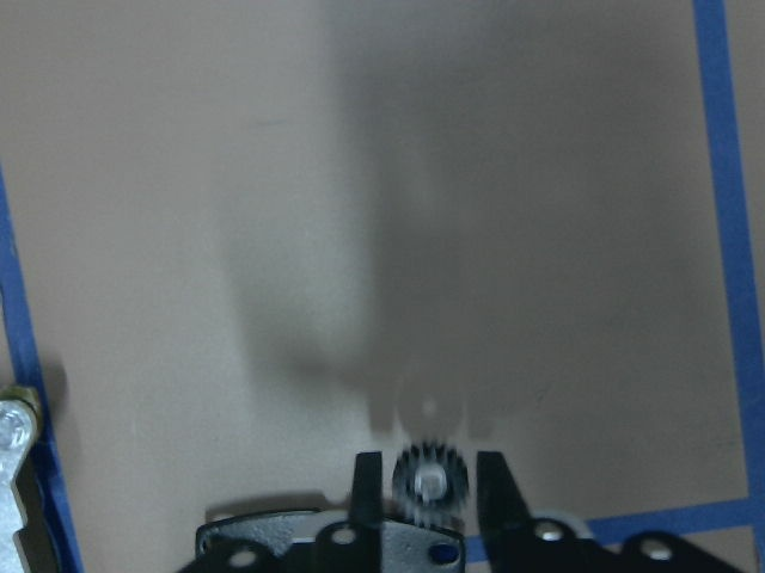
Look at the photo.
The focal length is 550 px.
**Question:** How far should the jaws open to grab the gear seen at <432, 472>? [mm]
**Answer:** 21

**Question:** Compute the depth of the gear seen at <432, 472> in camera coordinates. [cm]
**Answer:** 15.2

